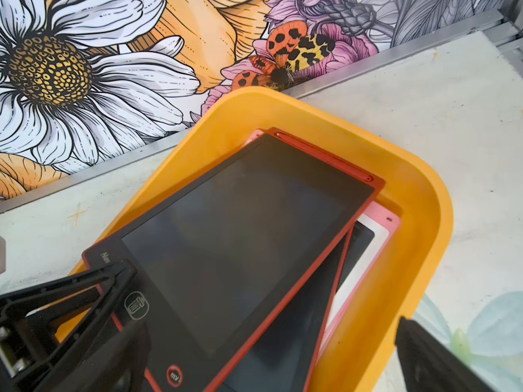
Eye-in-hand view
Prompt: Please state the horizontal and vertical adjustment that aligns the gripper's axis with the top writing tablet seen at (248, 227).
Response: left 22 millimeters, then down 44 millimeters

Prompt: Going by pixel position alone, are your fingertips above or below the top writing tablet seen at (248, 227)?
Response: below

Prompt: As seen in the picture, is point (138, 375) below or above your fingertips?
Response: below

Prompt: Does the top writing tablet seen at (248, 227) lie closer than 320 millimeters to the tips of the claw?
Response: yep

